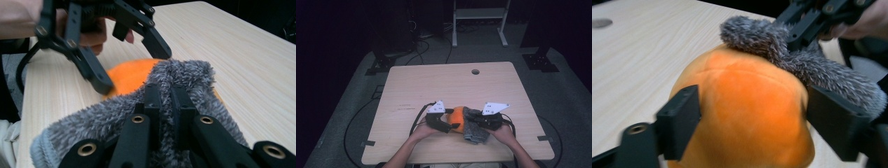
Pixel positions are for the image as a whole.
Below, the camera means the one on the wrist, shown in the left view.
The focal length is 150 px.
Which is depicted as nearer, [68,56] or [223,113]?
[223,113]

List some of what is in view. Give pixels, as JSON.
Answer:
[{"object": "grey fuzzy cloth", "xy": [181, 79]}]

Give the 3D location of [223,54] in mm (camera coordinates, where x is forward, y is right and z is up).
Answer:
(344, 173, 68)

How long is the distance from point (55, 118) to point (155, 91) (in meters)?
0.189

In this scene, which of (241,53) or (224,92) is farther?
(241,53)

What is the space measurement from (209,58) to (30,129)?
33.8 centimetres

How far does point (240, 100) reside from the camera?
0.249 m

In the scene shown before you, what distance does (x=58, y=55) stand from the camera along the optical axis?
314 millimetres

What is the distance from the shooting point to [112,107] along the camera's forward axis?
85 millimetres

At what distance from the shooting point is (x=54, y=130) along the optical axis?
0.077 m

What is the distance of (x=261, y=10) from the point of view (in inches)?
50.08

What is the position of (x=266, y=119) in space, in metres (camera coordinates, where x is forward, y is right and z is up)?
(0.225, 0.177, -0.053)

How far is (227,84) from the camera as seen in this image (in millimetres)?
275

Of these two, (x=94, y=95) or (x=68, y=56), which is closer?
(x=68, y=56)

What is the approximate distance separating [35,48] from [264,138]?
1.307 ft

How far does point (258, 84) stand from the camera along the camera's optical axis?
27.7 cm

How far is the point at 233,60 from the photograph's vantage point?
329mm

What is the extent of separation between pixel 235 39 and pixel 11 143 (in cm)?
53.0
